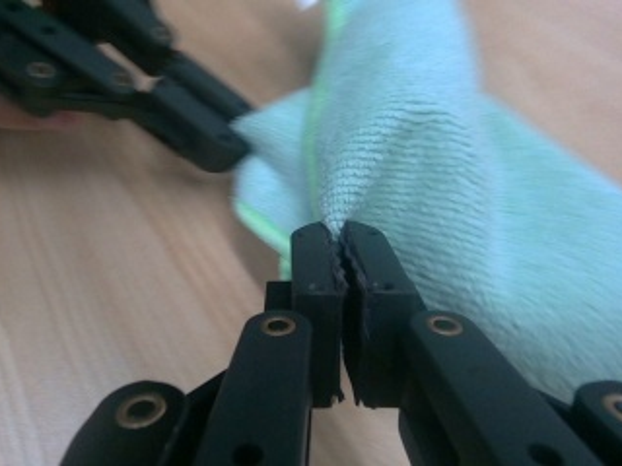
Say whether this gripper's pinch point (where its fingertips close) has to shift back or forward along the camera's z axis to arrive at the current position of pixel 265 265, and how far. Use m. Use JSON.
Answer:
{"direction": "forward", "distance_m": 0.047}

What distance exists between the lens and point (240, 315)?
0.150 metres

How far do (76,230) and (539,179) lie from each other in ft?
0.608

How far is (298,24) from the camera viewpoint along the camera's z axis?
0.229 m

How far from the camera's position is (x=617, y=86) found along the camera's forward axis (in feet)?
0.617

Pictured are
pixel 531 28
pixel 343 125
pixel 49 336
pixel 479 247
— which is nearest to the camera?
pixel 479 247

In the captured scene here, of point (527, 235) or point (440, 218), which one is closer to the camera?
point (440, 218)

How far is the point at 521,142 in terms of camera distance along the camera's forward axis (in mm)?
172

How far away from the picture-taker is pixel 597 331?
0.334 feet

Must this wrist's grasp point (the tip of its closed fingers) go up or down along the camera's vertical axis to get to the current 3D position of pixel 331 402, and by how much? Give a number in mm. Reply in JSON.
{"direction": "down", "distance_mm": 25}

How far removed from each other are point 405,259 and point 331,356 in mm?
43

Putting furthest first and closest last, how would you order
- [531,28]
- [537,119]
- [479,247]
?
[531,28], [537,119], [479,247]

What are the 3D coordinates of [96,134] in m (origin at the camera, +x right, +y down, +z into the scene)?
(-0.104, -0.048, 0.201)

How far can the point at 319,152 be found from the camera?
13.8cm

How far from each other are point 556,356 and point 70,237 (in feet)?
0.577

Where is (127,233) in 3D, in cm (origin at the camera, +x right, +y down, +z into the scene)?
(-7.6, 0.0, 17.1)

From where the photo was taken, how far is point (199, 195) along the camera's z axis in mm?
178

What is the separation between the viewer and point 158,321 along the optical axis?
0.497ft

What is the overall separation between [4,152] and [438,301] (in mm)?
212

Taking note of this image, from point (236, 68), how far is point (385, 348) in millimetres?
182

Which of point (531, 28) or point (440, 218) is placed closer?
point (440, 218)

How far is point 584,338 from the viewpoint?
0.101 m

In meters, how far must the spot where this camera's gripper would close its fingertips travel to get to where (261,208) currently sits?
0.040

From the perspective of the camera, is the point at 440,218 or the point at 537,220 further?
the point at 537,220

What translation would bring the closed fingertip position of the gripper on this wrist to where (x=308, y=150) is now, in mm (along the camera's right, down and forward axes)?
(-6, -35, 35)

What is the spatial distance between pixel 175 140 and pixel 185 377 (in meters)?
0.083

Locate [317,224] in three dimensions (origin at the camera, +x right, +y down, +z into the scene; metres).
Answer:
(0.002, -0.002, 0.106)
